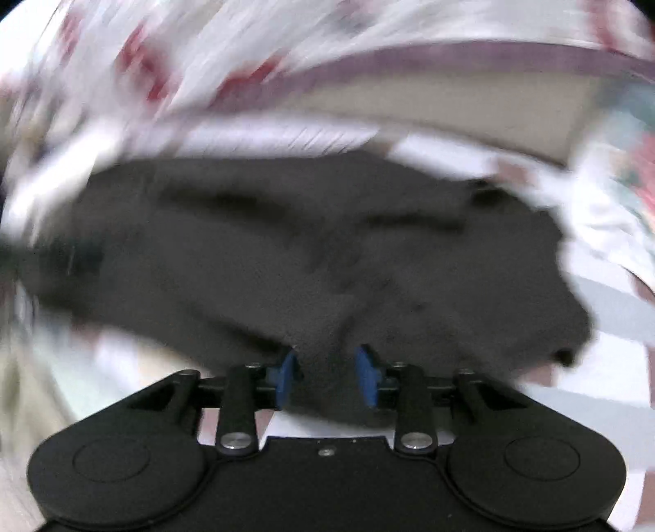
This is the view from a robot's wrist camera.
Looking through the camera, the spot at (114, 138) is about 49.2 centimeters away.
The picture puts the spot at (346, 220) at a depth of 27.9 centimeters.
Between the spot at (305, 113) and the spot at (317, 62), the distance is 10.8 centimeters.
The camera is separated from the spot at (268, 58) by 41.6 centimeters.
The spot at (410, 147) lies at a distance from the spot at (147, 81) of about 63.6 centimeters.
The distance between the camera and the spot at (305, 113) comes out to 49.5 centimeters.
Between the spot at (317, 62) and the spot at (147, 81), the one more in the foreground is the spot at (317, 62).
The camera is separated from the spot at (410, 147) by 40.1 centimeters.
